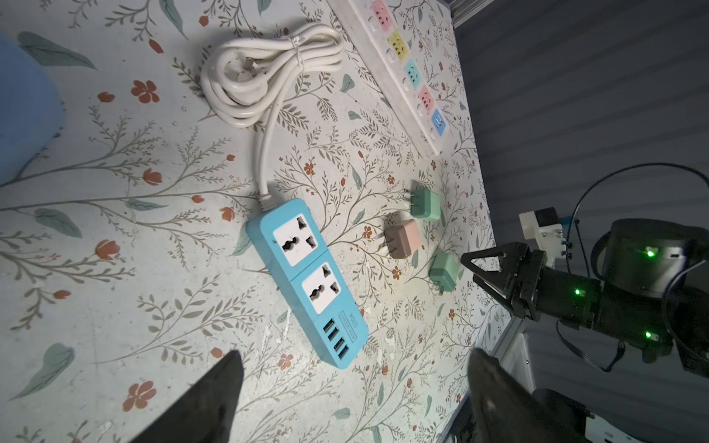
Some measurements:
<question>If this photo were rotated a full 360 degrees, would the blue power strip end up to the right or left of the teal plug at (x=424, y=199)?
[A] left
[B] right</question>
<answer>[A]</answer>
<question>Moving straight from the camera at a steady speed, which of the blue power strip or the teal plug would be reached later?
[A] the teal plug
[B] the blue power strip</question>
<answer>[A]</answer>
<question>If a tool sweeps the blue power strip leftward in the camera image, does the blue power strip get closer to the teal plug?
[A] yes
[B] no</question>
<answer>[B]</answer>
